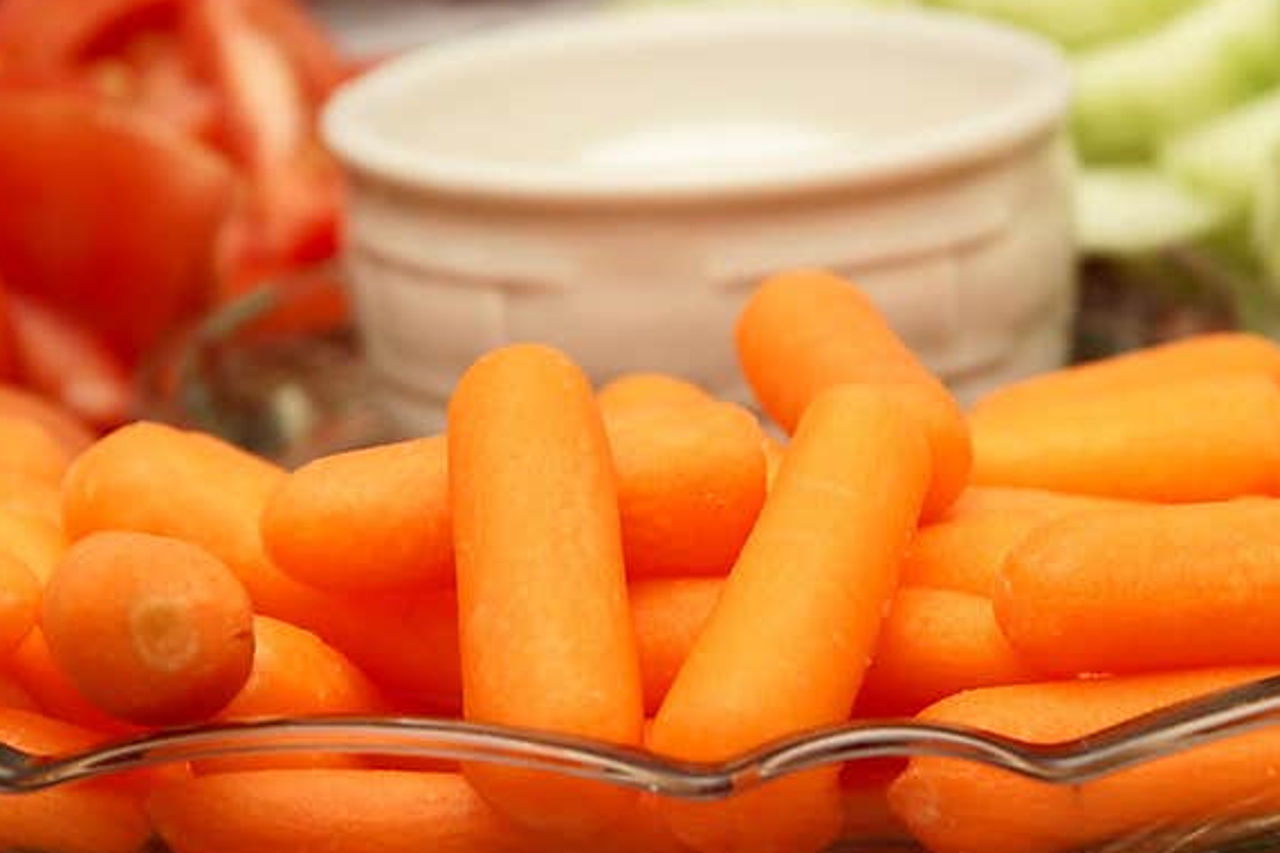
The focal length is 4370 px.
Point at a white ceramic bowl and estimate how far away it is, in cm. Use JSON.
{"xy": [701, 191], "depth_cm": 53.2}
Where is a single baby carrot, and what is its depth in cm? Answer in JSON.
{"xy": [1251, 582], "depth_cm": 41.0}
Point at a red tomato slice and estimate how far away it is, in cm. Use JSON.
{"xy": [64, 196], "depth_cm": 60.0}
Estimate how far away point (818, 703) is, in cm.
40.5
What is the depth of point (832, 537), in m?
0.41
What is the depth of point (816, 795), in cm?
40.1
